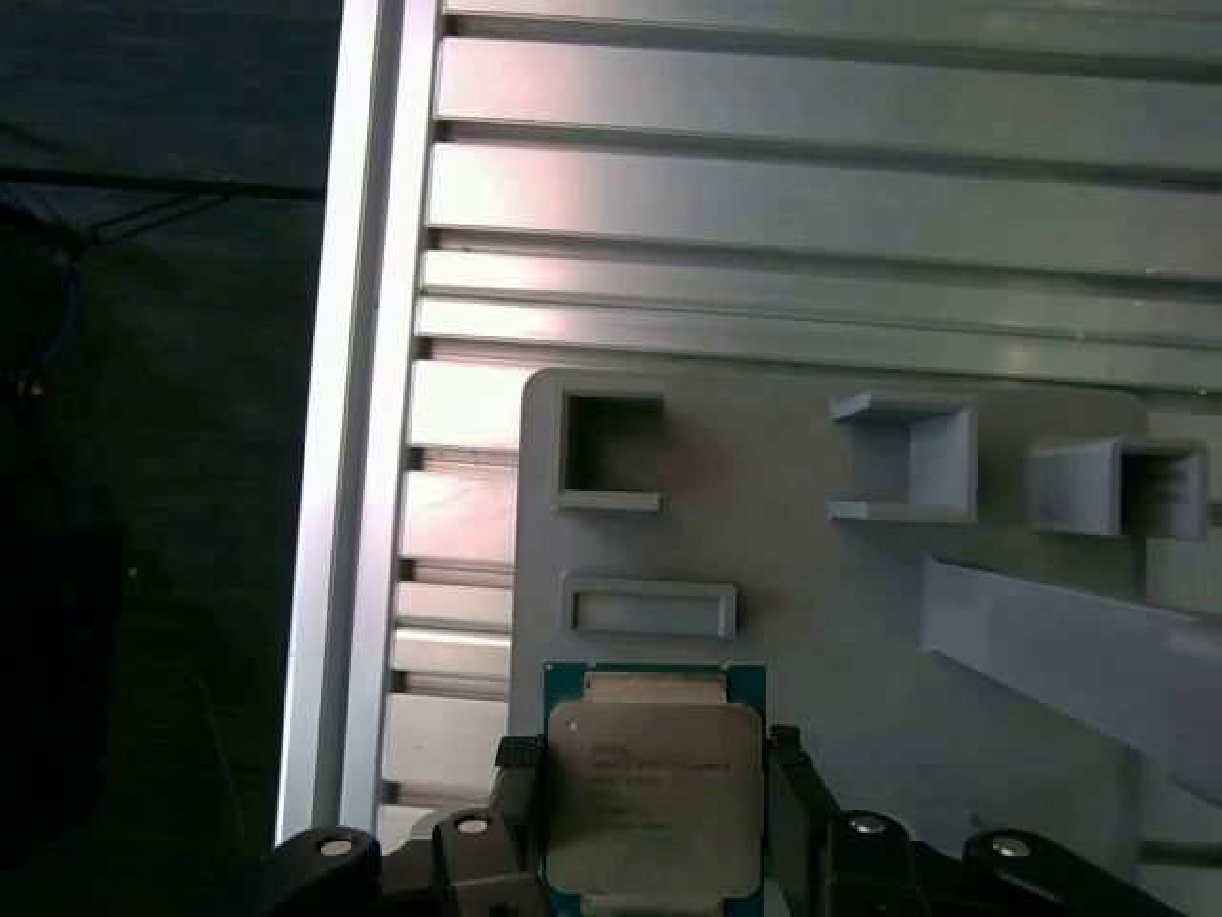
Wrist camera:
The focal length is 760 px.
Suppose the lens is sharp at the distance of the shallow rectangular pocket at pixel 648,608. Is the cpu at pixel 655,791 blurry from being behind the focus or in front of the focus?
in front of the focus
Scrolling through this picture from its lower end, which of the shallow rectangular pocket at pixel 648,608 or the cpu at pixel 655,791 do you come across first?
the cpu
Suppose the cpu at pixel 655,791 and the shallow rectangular pocket at pixel 648,608 were aligned directly in front of the lens, one behind the other. Which would be hidden, the cpu at pixel 655,791 or the shallow rectangular pocket at pixel 648,608?
the shallow rectangular pocket
